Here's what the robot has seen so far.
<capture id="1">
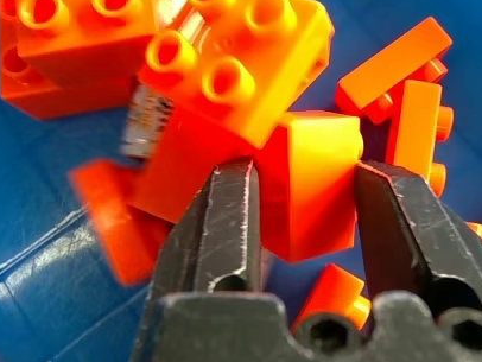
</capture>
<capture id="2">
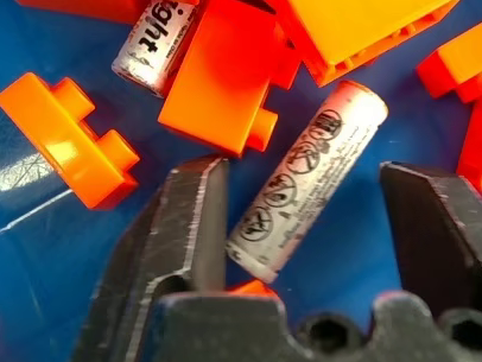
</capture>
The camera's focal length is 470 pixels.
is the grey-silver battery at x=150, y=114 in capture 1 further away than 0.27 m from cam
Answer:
no
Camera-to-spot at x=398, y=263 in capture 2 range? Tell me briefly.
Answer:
Close to 0.101 m.
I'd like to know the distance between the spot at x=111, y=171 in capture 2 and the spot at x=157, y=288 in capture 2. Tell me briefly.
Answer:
0.040 m or so.
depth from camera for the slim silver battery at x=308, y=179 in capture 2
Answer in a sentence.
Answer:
I'd say 0.101 m.
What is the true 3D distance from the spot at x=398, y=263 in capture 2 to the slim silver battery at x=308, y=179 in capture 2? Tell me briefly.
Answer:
0.027 m or so.
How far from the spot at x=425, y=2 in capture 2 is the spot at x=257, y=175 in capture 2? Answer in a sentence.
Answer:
My estimate is 0.053 m.
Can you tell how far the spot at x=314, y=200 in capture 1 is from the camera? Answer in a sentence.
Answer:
Its depth is about 0.101 m.
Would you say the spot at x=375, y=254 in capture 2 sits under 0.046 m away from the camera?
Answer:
no
